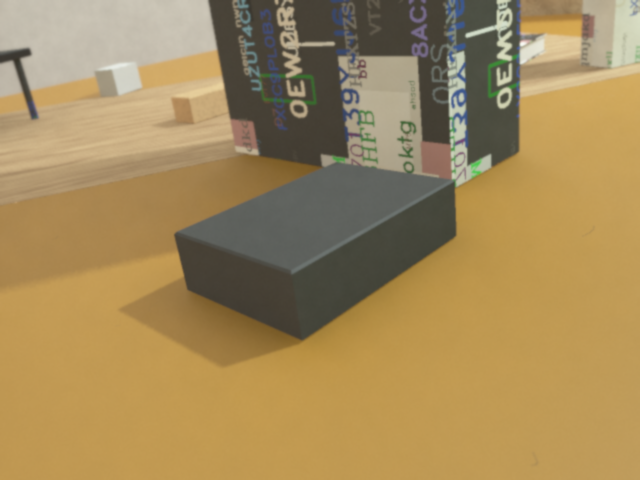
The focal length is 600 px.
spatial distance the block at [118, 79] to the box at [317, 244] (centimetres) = 57.4
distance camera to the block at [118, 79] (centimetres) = 68.0
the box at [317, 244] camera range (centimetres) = 18.5
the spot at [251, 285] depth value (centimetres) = 18.7
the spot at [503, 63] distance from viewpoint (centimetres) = 28.8
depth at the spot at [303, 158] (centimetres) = 34.5
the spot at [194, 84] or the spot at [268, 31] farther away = spot at [194, 84]
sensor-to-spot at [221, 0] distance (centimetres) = 34.5
